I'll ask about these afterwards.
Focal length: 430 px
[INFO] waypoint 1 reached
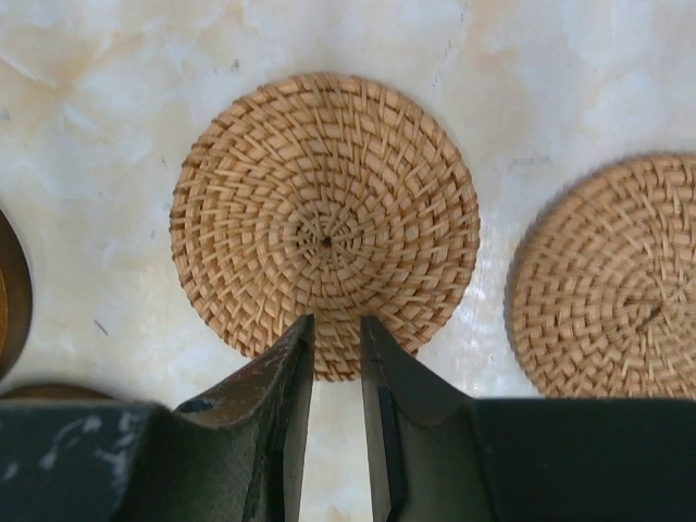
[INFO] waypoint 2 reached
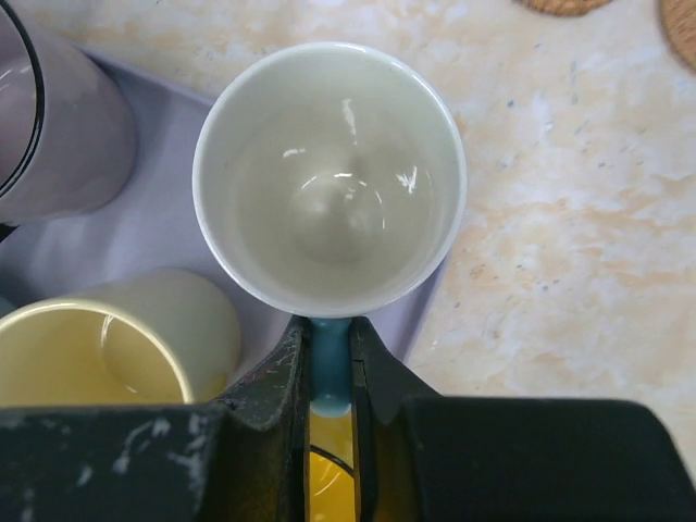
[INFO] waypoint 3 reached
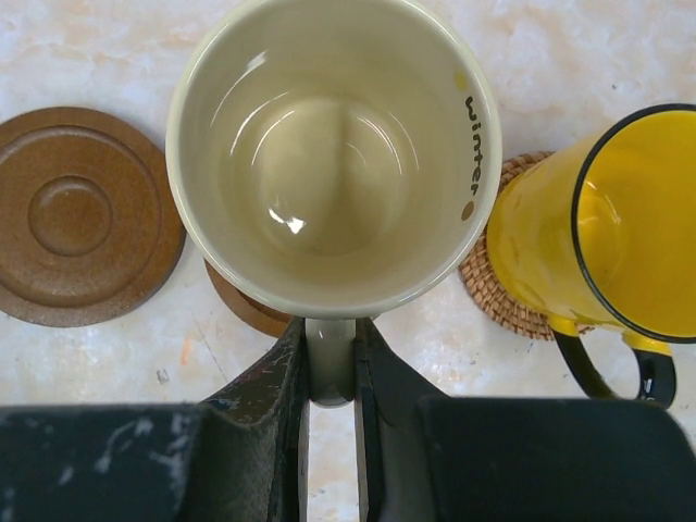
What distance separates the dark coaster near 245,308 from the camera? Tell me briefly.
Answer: Depth: 21.8cm.
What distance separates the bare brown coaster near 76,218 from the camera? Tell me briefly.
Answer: Approximately 21.2cm.
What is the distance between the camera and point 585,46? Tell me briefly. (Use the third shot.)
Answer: Approximately 24.9cm.
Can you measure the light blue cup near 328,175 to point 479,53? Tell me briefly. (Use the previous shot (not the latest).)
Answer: I'd say 13.9cm.
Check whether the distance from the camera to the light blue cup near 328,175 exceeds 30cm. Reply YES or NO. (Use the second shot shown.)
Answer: NO
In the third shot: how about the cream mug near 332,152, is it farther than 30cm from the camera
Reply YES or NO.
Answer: NO
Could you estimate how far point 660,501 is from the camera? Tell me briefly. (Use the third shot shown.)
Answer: It's 2.9cm away.
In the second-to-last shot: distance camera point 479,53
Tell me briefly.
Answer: Looks like 23.6cm.
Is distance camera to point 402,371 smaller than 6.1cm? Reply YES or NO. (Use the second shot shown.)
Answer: NO
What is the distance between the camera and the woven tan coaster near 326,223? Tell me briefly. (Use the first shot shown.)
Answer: The depth is 14.6cm.
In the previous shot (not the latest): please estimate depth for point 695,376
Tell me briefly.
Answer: Depth: 26.6cm.
